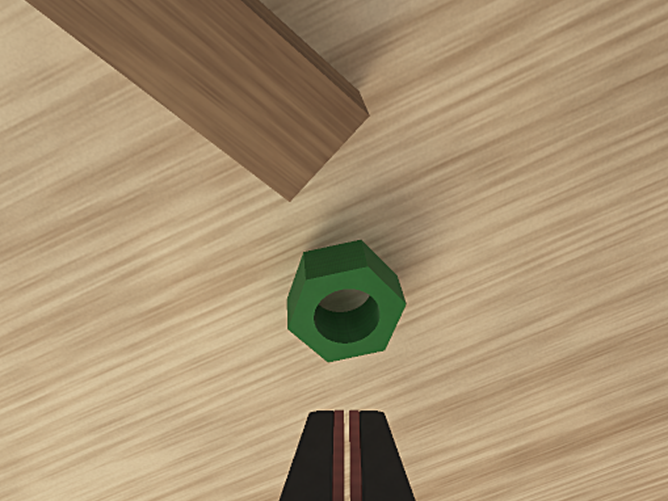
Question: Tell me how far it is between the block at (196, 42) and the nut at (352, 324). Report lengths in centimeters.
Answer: 8.0 cm

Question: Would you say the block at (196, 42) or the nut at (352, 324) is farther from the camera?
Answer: The nut is more distant.

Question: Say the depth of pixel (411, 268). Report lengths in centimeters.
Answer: About 16.1 cm.

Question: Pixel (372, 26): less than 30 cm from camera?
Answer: Yes.

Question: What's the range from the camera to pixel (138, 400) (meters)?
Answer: Looks like 0.176 m.

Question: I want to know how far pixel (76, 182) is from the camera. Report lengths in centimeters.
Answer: I'd estimate 14.2 cm.

